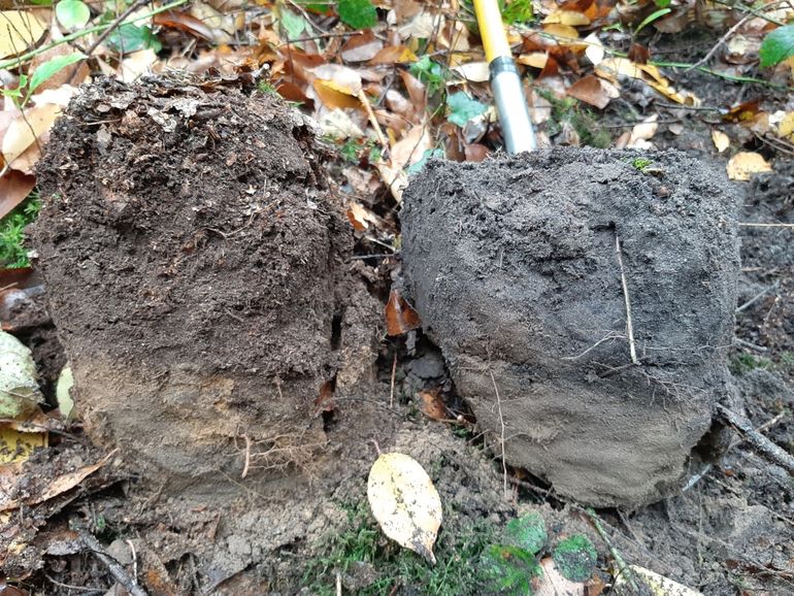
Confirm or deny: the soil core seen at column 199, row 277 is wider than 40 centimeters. No.
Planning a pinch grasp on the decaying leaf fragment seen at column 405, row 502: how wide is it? 3.6 centimeters.
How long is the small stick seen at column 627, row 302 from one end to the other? 7.4 centimeters.
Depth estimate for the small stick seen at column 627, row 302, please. 44.6 centimeters.
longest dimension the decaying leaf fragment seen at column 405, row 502 6.6 centimeters.
